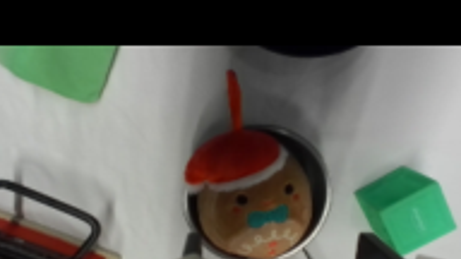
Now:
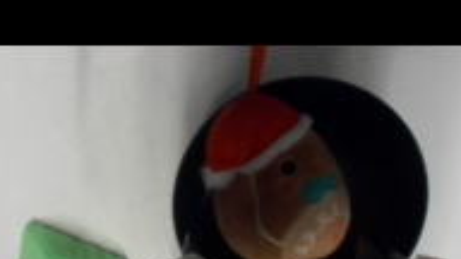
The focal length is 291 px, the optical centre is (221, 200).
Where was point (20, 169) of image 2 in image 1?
out of view
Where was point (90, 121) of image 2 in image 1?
out of view
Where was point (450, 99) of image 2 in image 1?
out of view
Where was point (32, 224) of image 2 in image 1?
out of view
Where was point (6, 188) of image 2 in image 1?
out of view
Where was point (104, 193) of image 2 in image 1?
out of view
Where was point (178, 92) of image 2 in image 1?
out of view
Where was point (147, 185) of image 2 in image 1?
out of view
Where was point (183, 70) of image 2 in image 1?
out of view
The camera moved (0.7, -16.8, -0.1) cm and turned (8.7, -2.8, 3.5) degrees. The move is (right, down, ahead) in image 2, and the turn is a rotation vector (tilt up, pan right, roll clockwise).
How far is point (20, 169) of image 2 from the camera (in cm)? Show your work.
In image 1: out of view, so can't triangulate
Estimated depth ≈ 26.0 cm
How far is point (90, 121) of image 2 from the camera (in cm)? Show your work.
In image 1: out of view, so can't triangulate
Estimated depth ≈ 25.0 cm
